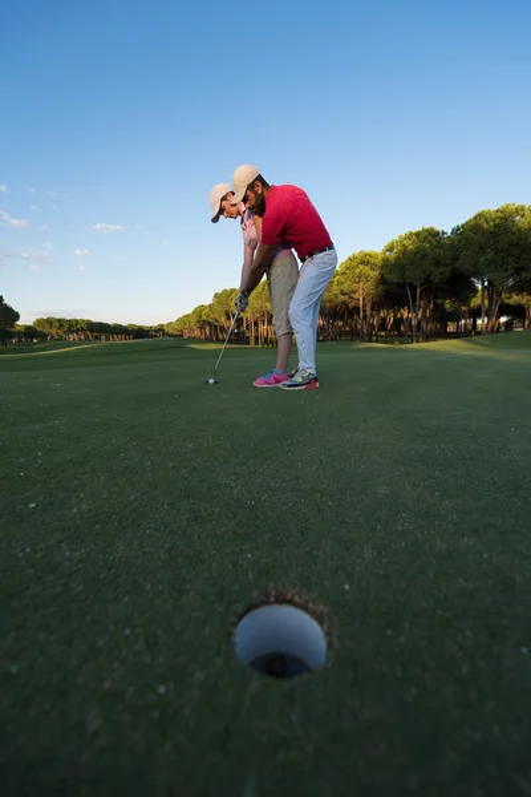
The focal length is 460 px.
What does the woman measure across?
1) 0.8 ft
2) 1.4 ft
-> 2
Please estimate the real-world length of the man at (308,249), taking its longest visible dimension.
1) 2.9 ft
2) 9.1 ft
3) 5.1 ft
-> 3
